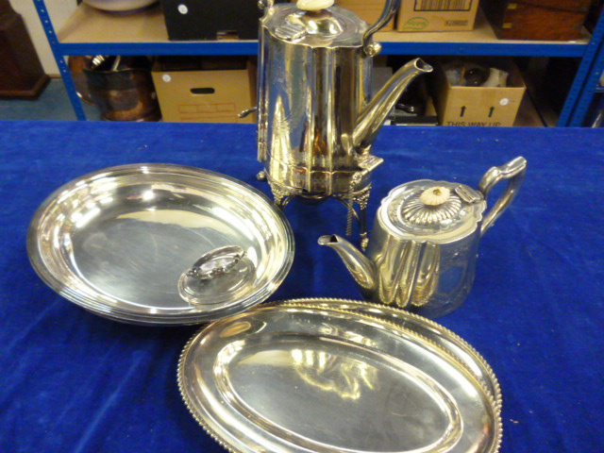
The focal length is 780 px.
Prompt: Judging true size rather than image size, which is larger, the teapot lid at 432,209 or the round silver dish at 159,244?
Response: round silver dish

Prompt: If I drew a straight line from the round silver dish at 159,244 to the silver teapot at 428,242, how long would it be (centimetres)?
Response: 31.1

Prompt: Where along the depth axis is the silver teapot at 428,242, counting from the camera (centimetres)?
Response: 77.9

